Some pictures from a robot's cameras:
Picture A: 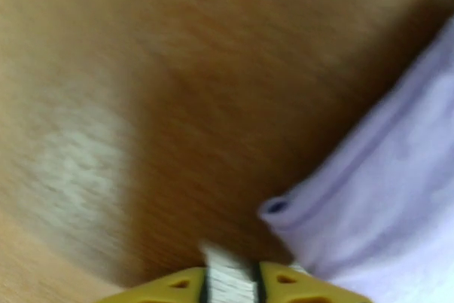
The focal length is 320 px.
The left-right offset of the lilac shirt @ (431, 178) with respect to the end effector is 0.058 metres right.
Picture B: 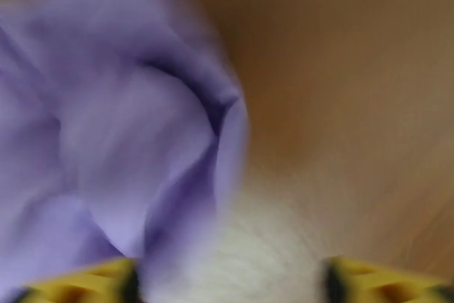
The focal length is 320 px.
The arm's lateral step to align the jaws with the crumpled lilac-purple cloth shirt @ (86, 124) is 0.083 metres left.
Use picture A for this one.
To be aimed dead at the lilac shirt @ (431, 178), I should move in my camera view up.
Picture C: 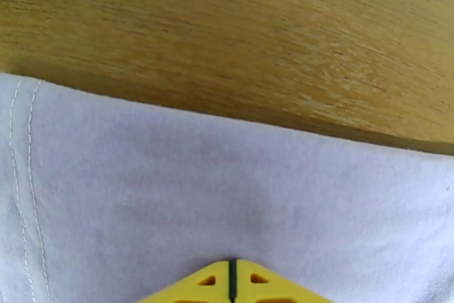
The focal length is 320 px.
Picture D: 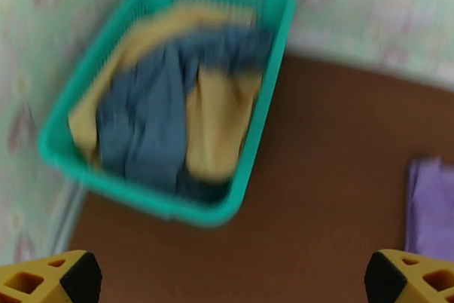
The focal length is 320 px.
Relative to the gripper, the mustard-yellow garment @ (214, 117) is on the left.
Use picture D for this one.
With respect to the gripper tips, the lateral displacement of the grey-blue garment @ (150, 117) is 0.118 metres left.
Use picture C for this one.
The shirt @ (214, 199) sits 0.089 metres from the camera.
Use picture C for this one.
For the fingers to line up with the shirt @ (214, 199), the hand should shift 0.010 metres left.
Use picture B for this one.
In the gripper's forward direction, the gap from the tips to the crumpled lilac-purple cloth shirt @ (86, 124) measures 0.077 metres.
